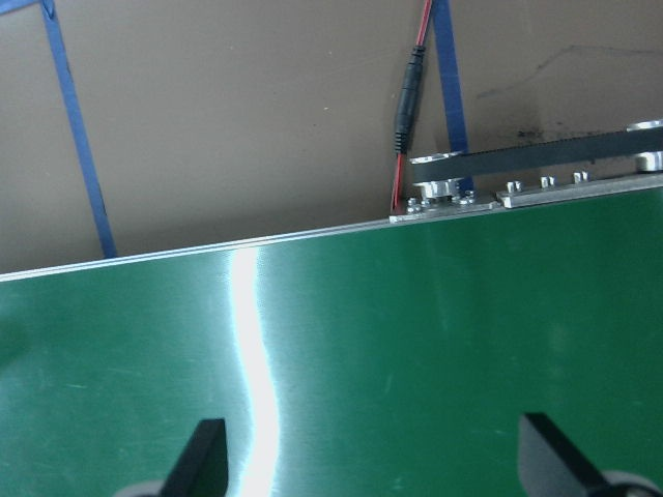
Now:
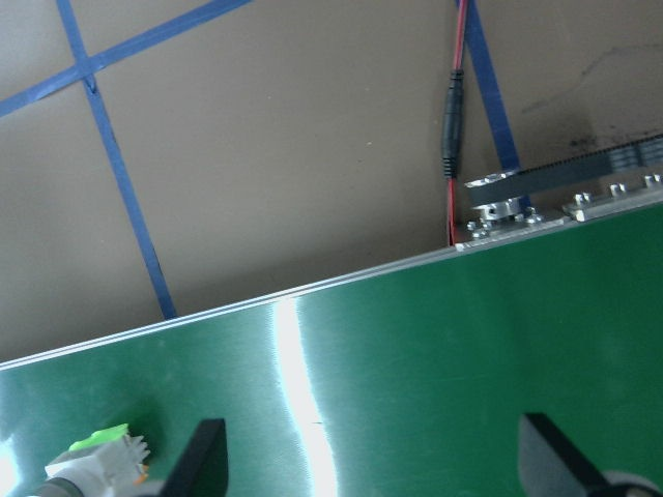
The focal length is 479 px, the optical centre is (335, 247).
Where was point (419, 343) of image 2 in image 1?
[344, 307]
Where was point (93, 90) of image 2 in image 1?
[51, 15]
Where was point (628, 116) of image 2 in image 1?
[575, 114]
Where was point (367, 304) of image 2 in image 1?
[299, 265]
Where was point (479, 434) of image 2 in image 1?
[390, 399]
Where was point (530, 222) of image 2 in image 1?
[463, 203]
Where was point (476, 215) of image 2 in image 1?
[417, 192]
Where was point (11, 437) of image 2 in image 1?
out of view
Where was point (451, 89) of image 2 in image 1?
[410, 64]
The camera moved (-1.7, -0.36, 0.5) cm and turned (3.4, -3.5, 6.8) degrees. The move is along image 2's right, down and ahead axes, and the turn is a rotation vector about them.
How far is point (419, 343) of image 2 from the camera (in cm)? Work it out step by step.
In image 1: (344, 307)
Lens distortion: small
Without the rotation = (344, 307) rotated by (-3.4, 3.5, -6.8) degrees = (382, 333)
Parallax in x = 382 - 419 = -37 px
Pixels from centre = 382 - 335 = 47 px
Depth = (focal length × move right - pixels from centre × move ahead) / parallax = (479 × (-1.7) - 47 × 0.5) / (-37) = (-814.3 - 23.5) / (-37) = -837.8 / (-37) = 22.6 cm
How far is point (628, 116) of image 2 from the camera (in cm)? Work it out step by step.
In image 1: (575, 114)
Lens distortion: small
Without the rotation = (575, 114) rotated by (-3.4, 3.5, -6.8) degrees = (592, 111)
Parallax in x = 592 - 628 = -36 px
Pixels from centre = 592 - 335 = 257 px
Depth = (focal length × move right - pixels from centre × move ahead) / parallax = (479 × (-1.7) - 257 × 0.5) / (-36) = (-814.3 - 128.5) / (-36) = -942.8 / (-36) = 26.2 cm
